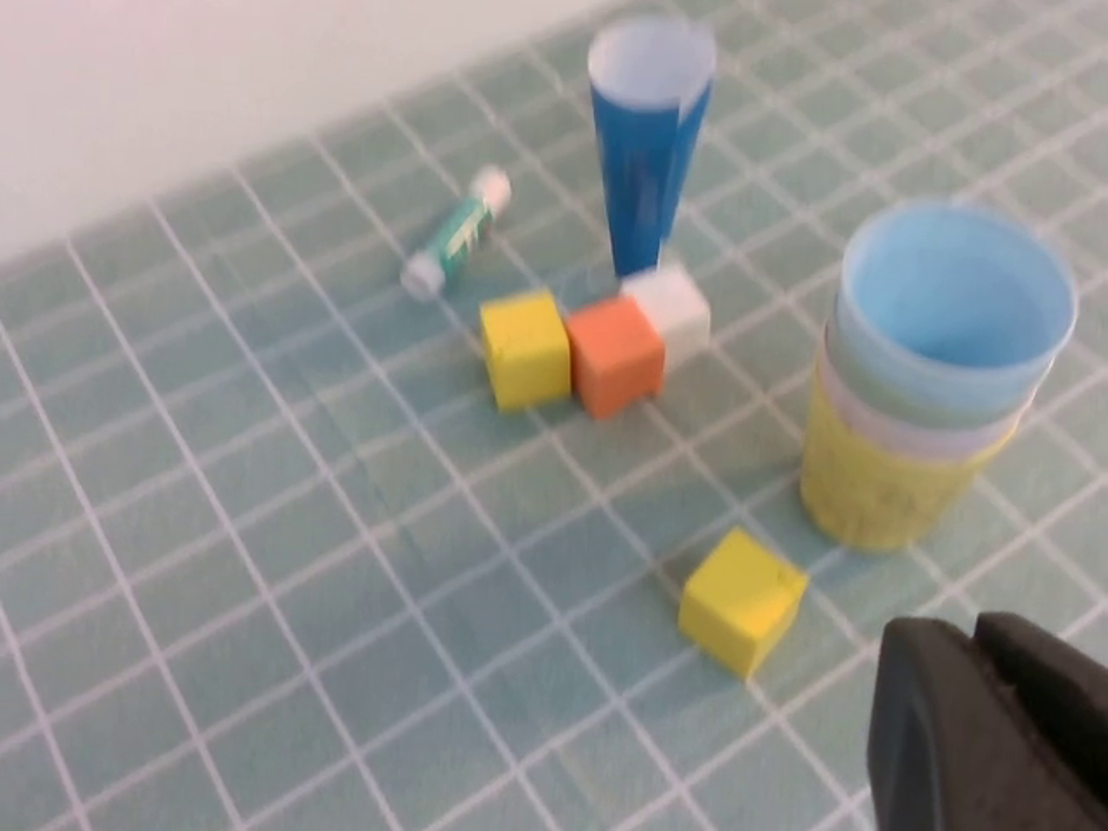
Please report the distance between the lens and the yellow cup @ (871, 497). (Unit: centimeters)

About 40.5 centimeters.

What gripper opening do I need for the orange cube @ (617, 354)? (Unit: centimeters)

About 4.4 centimeters.

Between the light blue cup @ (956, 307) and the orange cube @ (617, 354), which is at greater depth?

The orange cube is further.

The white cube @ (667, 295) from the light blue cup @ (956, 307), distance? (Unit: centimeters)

The distance is about 14.2 centimeters.

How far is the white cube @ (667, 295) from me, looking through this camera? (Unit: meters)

Depth: 0.501 meters.

